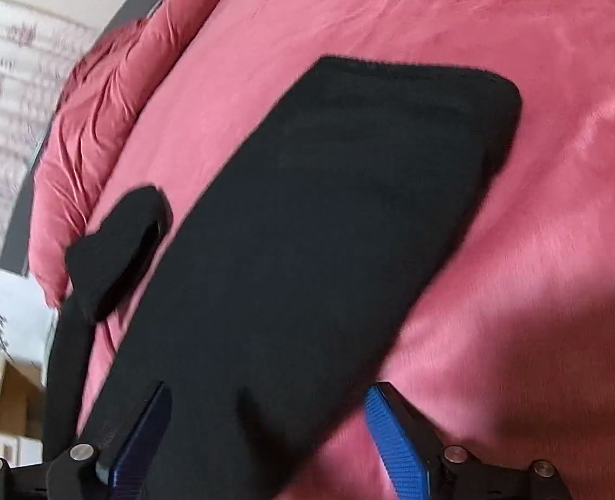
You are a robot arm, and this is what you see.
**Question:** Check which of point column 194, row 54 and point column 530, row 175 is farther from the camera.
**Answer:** point column 194, row 54

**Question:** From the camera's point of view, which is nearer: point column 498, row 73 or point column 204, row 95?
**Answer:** point column 498, row 73

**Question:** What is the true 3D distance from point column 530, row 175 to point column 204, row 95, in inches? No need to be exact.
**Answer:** 15

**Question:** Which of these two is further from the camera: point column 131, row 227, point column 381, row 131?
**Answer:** point column 131, row 227

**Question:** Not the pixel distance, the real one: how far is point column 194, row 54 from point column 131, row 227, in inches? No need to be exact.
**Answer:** 22

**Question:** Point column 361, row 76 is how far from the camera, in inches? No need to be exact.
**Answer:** 6

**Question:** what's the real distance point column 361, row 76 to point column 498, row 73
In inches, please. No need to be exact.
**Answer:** 3

